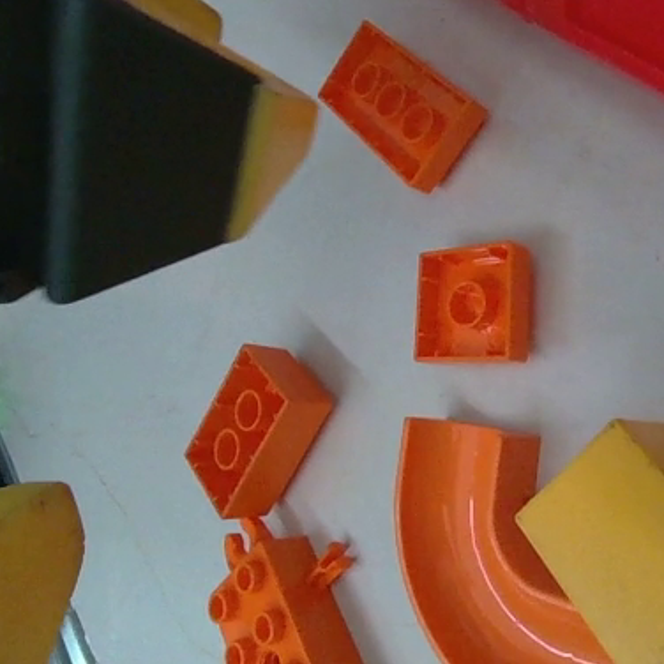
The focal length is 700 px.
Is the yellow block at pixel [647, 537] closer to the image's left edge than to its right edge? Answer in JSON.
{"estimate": "no"}

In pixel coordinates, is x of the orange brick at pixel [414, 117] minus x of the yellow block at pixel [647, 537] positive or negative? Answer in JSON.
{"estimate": "negative"}

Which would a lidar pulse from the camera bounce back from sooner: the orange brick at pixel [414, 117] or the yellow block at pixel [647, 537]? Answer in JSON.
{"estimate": "the yellow block"}

